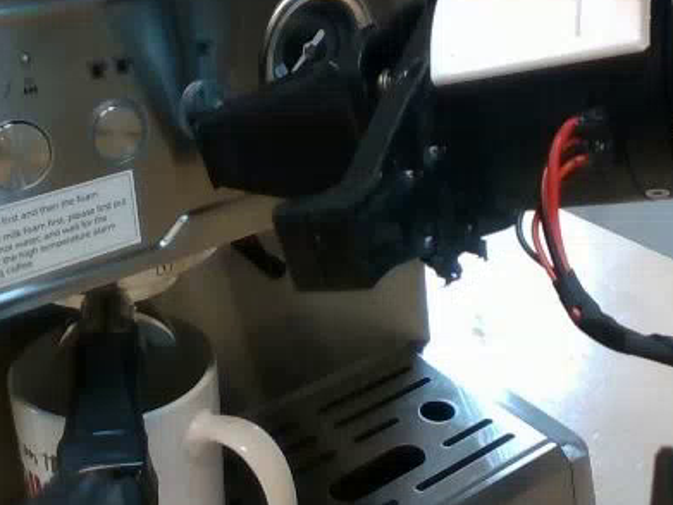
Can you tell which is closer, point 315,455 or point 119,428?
point 119,428

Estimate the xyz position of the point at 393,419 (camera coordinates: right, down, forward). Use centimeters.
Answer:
(2.9, 8.6, 53.3)

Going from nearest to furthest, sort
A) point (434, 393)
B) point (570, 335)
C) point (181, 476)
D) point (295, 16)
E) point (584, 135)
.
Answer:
point (584, 135) → point (295, 16) → point (181, 476) → point (434, 393) → point (570, 335)

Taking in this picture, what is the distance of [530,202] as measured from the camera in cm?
26.1

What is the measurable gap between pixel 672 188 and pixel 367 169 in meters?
0.074

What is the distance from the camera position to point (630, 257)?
2.656 ft

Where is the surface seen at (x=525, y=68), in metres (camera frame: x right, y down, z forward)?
(0.043, -0.042, 0.239)

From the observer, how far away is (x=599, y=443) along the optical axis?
608 millimetres

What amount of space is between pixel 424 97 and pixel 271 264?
0.624 ft

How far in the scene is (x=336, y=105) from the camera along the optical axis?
26.9 cm

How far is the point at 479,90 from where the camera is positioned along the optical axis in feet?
0.805

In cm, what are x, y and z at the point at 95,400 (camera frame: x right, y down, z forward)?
(-7.2, 4.5, 31.3)

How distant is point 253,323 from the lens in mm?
512

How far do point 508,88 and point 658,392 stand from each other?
0.459 meters

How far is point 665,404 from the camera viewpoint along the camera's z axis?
25.27 inches

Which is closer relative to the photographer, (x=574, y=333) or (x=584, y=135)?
(x=584, y=135)

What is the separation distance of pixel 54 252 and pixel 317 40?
0.351ft

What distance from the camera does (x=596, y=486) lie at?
57.4 cm

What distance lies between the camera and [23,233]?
29.5cm

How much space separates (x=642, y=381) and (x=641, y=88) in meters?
0.466

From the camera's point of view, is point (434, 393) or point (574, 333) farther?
point (574, 333)

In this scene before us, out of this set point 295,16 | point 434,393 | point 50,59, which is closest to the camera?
point 50,59

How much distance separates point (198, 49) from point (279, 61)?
0.100ft
